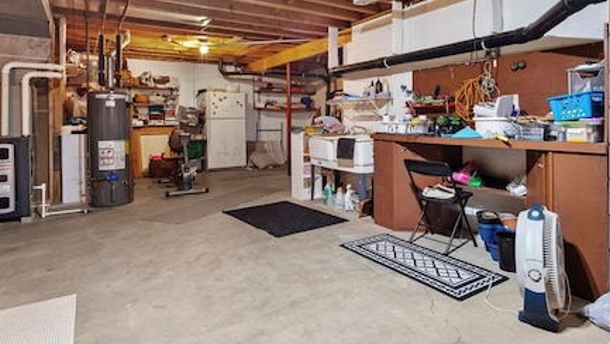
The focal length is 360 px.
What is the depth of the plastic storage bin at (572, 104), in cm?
241.2
